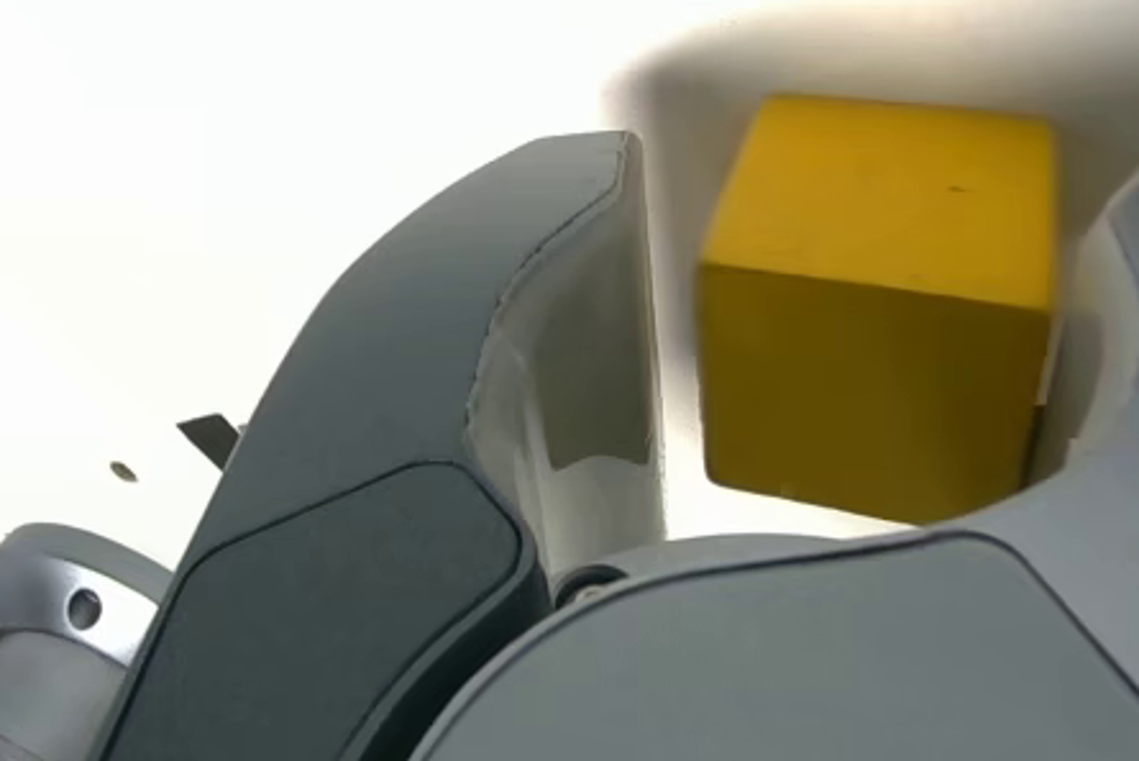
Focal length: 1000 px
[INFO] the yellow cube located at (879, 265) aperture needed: 39 millimeters
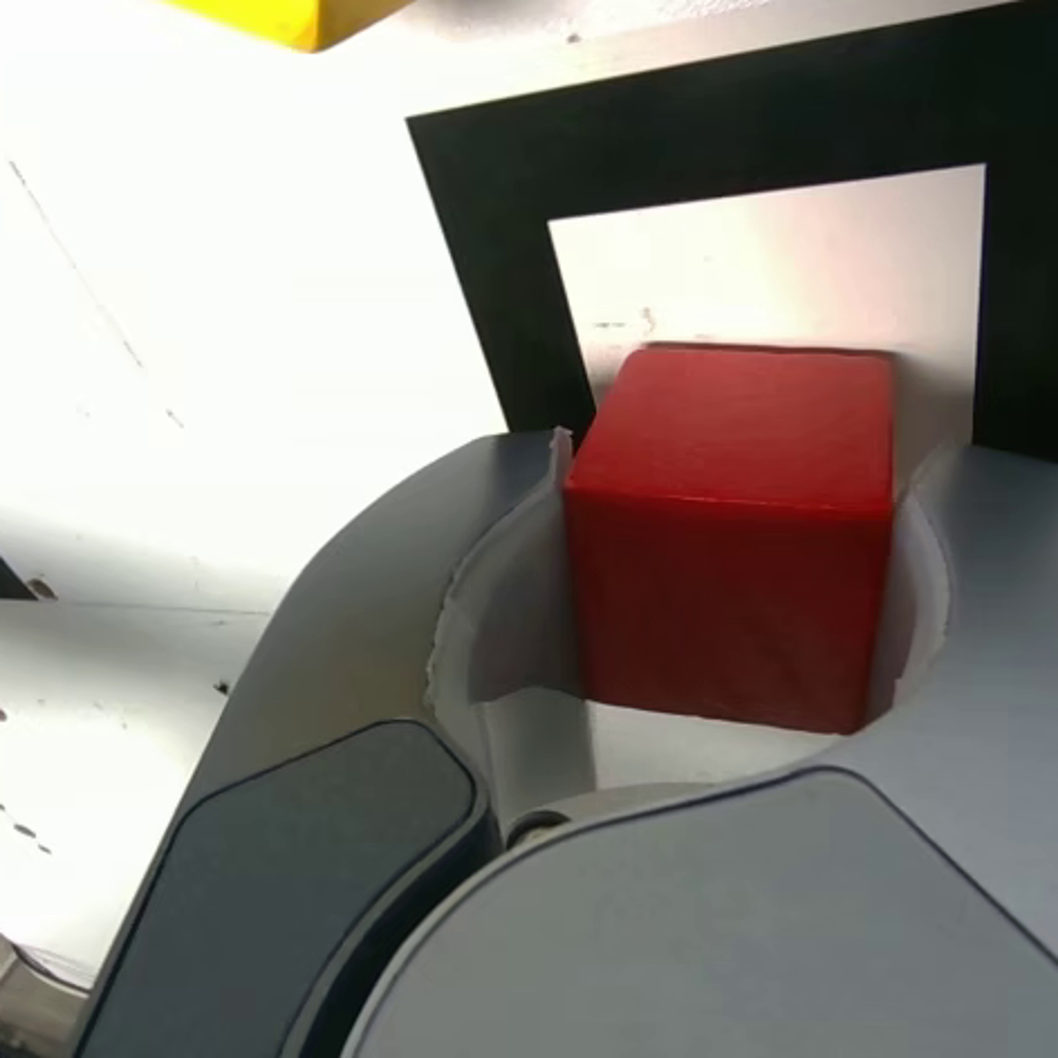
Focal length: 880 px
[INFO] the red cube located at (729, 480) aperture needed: 38 millimeters
